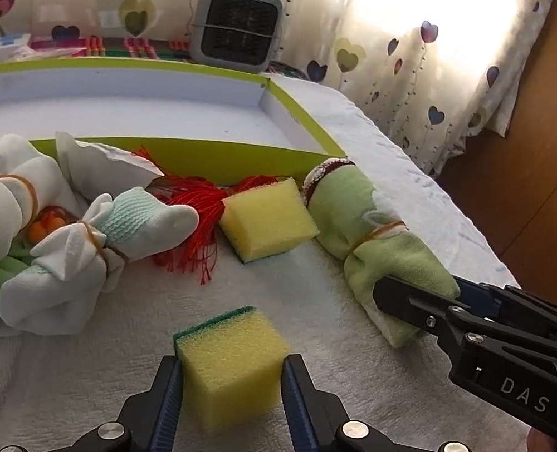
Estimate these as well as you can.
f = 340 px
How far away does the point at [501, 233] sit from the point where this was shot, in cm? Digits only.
86.0
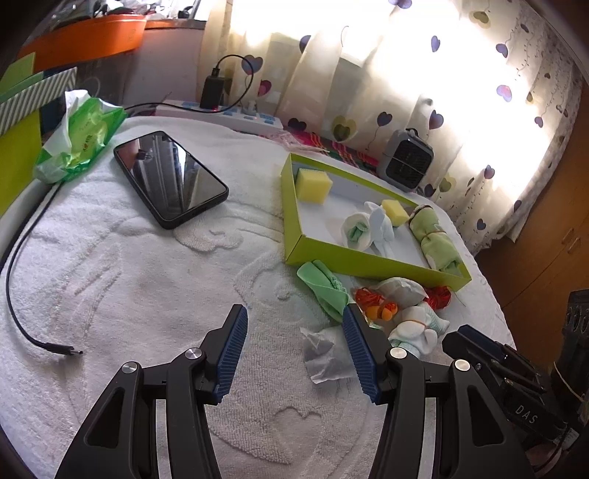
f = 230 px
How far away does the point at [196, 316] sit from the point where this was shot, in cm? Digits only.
13.6
